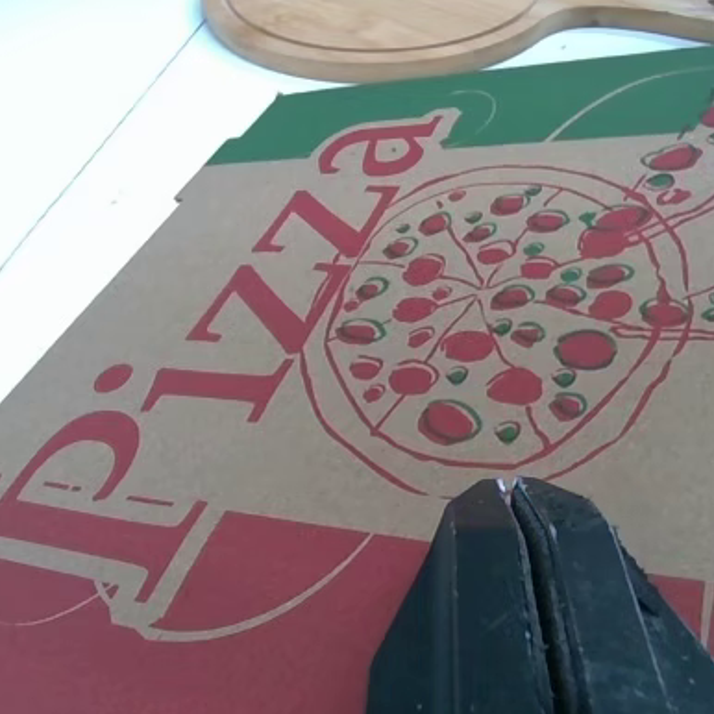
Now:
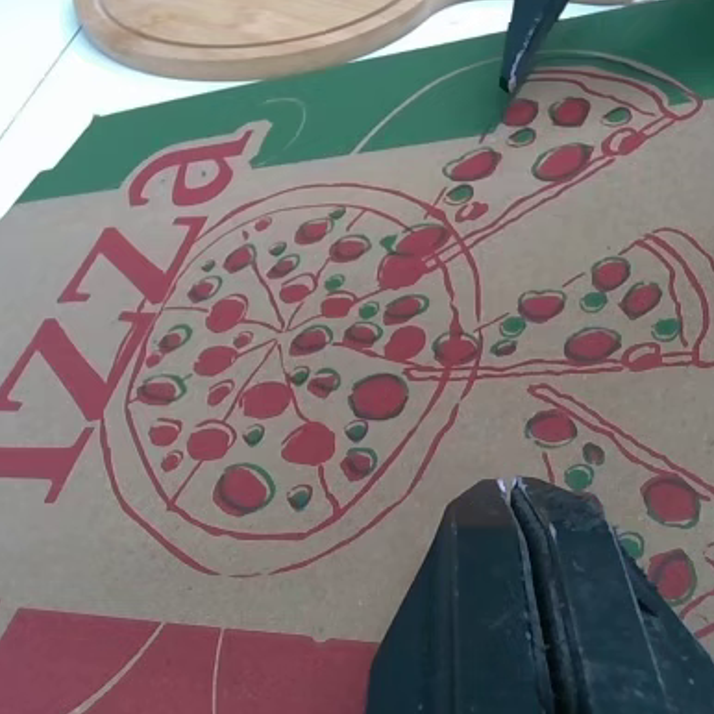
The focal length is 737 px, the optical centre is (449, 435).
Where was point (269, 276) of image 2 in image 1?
[465, 240]
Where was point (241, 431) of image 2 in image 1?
[444, 372]
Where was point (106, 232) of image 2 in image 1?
[298, 194]
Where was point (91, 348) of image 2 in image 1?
[288, 292]
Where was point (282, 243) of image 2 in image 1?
[477, 213]
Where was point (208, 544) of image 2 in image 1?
[414, 468]
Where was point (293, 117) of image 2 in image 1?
[482, 107]
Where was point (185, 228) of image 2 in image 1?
[378, 195]
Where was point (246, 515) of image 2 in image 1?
[453, 444]
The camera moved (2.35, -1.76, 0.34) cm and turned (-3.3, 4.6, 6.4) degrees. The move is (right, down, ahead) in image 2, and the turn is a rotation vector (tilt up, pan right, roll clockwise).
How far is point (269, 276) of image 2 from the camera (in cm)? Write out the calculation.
In image 1: (465, 240)
Lens distortion: small
Corrected for the turn = (465, 240) rotated by (3.3, -4.6, -6.4) degrees = (381, 196)
Parallax in x = 381 - 269 = 112 px
Pixels from centre = 381 - 449 = -68 px
Depth = (focal length * move right - pixels from centre * move ahead) / parallax = (737 * 2.35 - (-68) * 0.34) / 112 = (1731.95 - (-23.12)) / 112 = 1755.07 / 112 = 15.7 cm
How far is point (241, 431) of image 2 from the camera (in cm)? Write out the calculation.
In image 1: (444, 372)
Lens distortion: small
Corrected for the turn = (444, 372) rotated by (3.3, -4.6, -6.4) degrees = (375, 333)
Parallax in x = 375 - 241 = 134 px
Pixels from centre = 375 - 449 = -74 px
Depth = (focal length * move right - pixels from centre * move ahead) / parallax = (737 * 2.35 - (-74) * 0.34) / 134 = (1731.95 - (-25.16)) / 134 = 1757.11 / 134 = 13.1 cm
